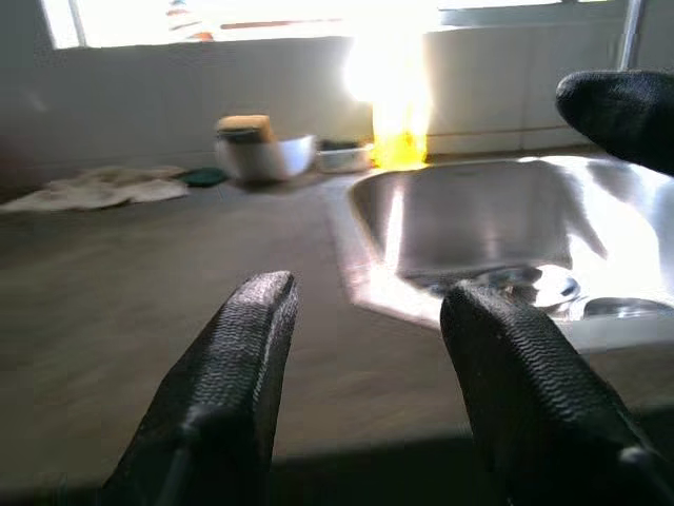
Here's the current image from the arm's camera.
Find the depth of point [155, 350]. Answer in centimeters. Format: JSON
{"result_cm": 23.1}
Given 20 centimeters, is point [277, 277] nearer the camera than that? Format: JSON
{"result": true}
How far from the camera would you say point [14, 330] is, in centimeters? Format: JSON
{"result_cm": 26.0}
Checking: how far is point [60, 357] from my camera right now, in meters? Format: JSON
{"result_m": 0.228}
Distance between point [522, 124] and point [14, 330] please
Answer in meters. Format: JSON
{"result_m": 0.729}
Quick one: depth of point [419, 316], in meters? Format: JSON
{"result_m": 0.242}
